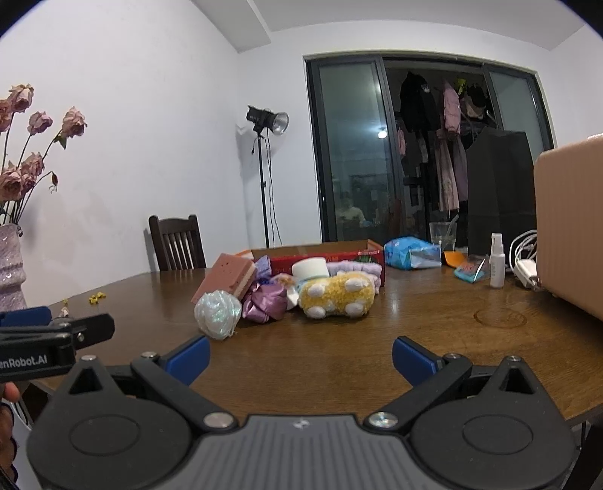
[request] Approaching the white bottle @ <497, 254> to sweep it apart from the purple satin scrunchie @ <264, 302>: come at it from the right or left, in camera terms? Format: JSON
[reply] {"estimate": "left"}
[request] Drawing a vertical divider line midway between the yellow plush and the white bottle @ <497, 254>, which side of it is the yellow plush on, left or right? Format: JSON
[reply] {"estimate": "left"}
